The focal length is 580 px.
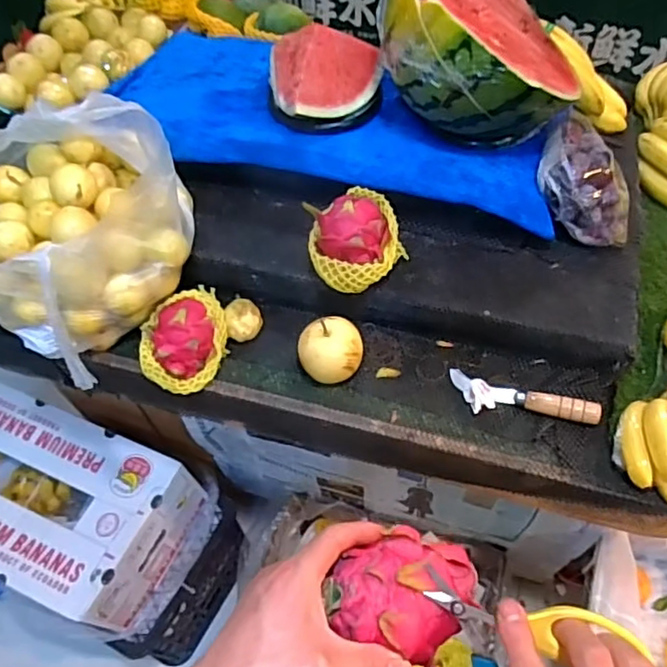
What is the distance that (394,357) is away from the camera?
74.7 cm

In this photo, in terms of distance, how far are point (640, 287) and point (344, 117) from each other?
0.46 m

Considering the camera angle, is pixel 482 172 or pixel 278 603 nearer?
pixel 278 603

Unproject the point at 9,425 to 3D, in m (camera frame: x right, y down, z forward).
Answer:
(-0.640, 0.183, 1.193)

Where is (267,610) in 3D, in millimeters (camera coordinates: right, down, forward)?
(-37, 155, 326)

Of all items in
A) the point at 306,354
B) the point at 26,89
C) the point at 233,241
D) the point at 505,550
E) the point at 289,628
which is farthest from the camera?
the point at 505,550

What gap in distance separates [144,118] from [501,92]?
0.40 m

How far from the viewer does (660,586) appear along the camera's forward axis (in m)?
1.02

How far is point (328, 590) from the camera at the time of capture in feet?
1.17

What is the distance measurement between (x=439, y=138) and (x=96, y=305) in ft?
1.55

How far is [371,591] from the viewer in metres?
0.35

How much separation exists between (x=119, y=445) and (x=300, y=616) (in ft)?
2.97

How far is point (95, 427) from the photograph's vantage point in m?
1.19

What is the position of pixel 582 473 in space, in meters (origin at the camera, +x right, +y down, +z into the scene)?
(0.283, 0.158, 0.642)

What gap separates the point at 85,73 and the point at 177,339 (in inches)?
16.97

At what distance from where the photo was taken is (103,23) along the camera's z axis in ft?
3.17

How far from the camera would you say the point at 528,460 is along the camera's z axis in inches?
25.83

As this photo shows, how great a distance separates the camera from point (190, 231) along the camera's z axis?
29.12 inches

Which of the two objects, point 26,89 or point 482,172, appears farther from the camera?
point 26,89

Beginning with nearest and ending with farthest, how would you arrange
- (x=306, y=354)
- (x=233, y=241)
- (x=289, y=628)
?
(x=289, y=628) < (x=306, y=354) < (x=233, y=241)

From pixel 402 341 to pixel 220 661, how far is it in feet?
1.63

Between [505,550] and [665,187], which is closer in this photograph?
[665,187]

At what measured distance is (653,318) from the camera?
750 millimetres
